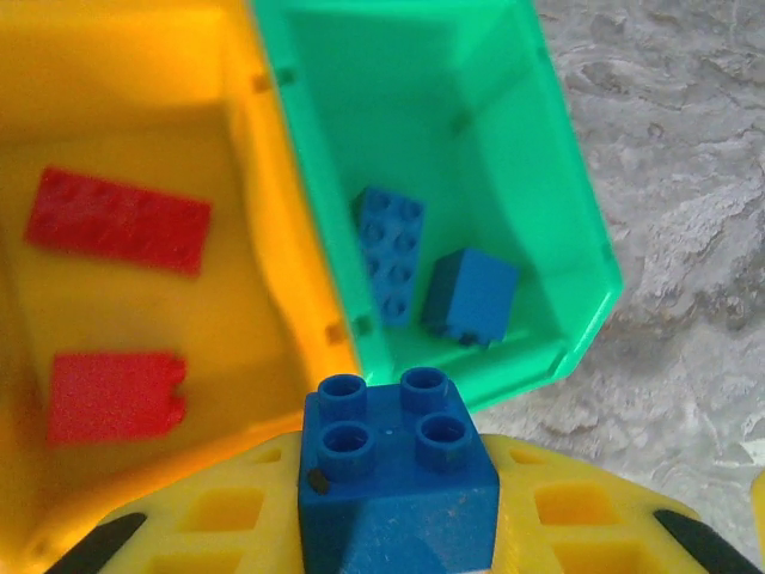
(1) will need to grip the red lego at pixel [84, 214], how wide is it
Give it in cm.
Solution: Approximately 3.0 cm.
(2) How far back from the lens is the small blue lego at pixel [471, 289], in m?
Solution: 0.223 m.
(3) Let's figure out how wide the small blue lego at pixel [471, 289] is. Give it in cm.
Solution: Best guess: 4.2 cm.
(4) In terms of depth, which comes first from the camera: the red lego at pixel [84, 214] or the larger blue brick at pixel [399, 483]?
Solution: The closer one is the larger blue brick.
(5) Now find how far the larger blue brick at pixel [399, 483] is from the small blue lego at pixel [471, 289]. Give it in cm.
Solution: 16.2 cm or so.
